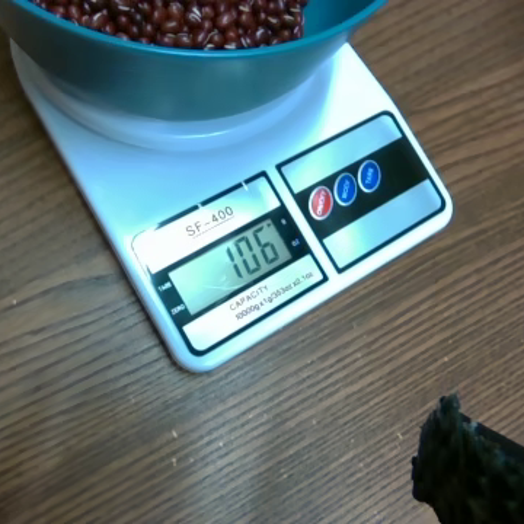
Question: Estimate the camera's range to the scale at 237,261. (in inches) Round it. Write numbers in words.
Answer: Eight inches.

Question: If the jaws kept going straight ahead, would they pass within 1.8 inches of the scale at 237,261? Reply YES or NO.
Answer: YES.

